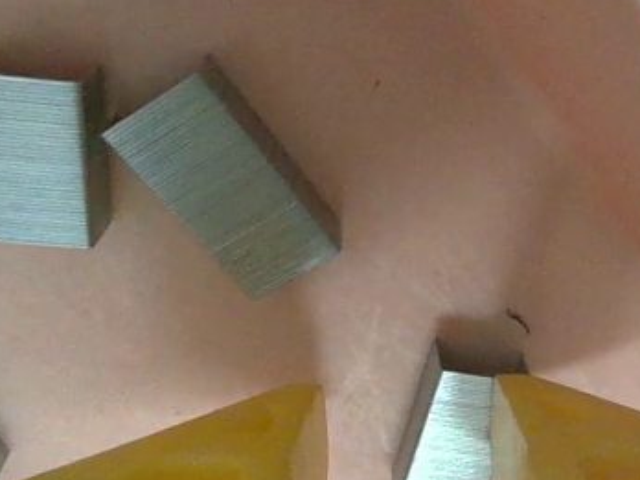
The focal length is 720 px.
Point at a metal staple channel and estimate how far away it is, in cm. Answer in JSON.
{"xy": [197, 142], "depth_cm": 7.4}
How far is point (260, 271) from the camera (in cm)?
8.1
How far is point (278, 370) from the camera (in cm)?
9.5
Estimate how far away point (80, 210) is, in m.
0.077
